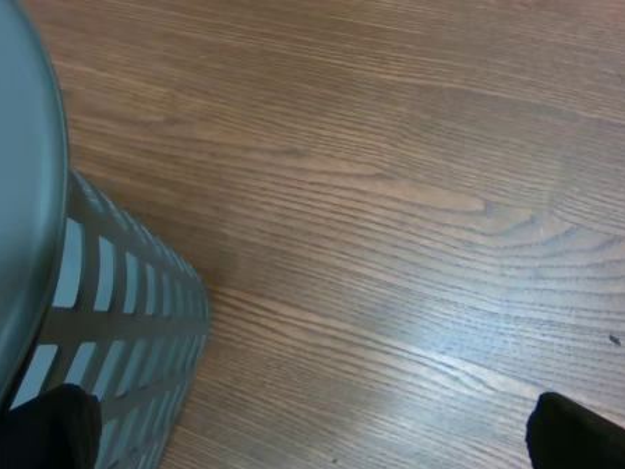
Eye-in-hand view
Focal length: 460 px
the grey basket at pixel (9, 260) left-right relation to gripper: left
